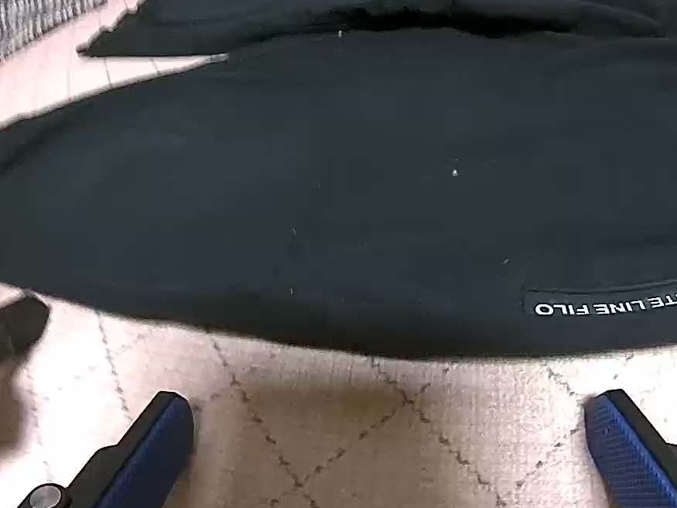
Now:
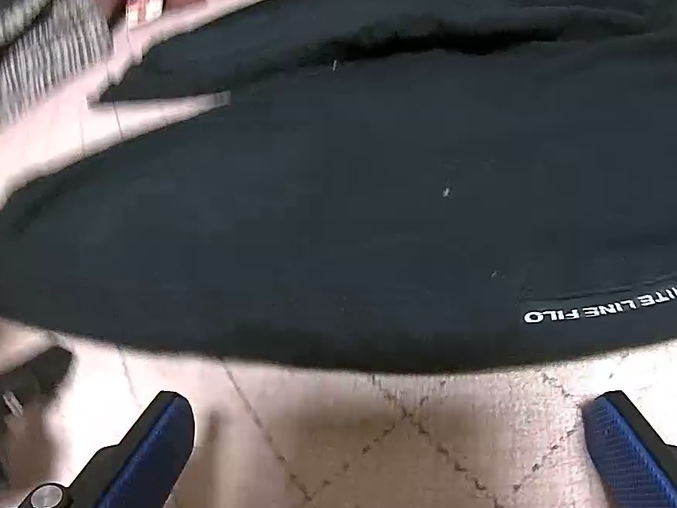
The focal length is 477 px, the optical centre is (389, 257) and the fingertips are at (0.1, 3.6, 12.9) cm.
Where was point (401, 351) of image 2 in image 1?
[403, 333]
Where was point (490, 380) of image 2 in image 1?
[494, 371]
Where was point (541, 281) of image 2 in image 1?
[542, 280]
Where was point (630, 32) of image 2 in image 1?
[641, 33]
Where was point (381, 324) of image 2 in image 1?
[382, 307]
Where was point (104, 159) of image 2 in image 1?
[90, 106]
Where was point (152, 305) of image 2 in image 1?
[135, 267]
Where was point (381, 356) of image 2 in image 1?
[380, 338]
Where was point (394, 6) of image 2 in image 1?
out of view
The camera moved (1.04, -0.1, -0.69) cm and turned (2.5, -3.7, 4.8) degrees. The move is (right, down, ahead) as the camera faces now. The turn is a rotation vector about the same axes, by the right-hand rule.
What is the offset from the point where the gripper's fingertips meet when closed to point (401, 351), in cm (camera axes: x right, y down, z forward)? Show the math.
In image 1: (403, 333)
Lens distortion: small
Without the rotation = (403, 333) rotated by (-2.5, 3.7, -4.8) degrees = (441, 352)
Disparity in x = 441 - 401 = 40 px
Pixels from centre = 441 - 389 = 52 px
Depth = (focal length · move right - pixels from centre · move ahead) / disparity = (477 · 1.04 - 52 · (-0.69)) / 40 = (496.08 - (-35.88)) / 40 = 531.96 / 40 = 13.3 cm
Right of the camera = (x - centre x) · depth / focal length = (401 - 389) · 13.3 / 477 = 0.3 cm
Down from the camera = (y - centre y) · depth / focal length = (351 - 257) · 13.3 / 477 = 2.6 cm
Offset = (right, down, depth) - fingertips = (0.3, 2.6, 13.3) - (0.1, 3.6, 12.9) = (0.2, -1.0, 0.4) cm
Between the fingers? maybe
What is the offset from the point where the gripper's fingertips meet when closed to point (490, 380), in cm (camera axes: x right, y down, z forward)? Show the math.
In image 1: (494, 371)
Lens distortion: small
Without the rotation = (494, 371) rotated by (-2.5, 3.7, -4.8) degrees = (539, 385)
Disparity in x = 539 - 490 = 49 px
Pixels from centre = 539 - 389 = 150 px
Depth = (focal length · move right - pixels from centre · move ahead) / disparity = (477 · 1.04 - 150 · (-0.69)) / 49 = (496.08 - (-103.5)) / 49 = 599.58 / 49 = 12.2 cm
Right of the camera ≈ 2.7 cm
Down from the camera ≈ 3.3 cm
Offset = (right, down, depth) - fingertips = (2.7, 3.3, 12.2) - (0.1, 3.6, 12.9) = (2.6, -0.3, -0.7) cm
Between the fingers? maybe
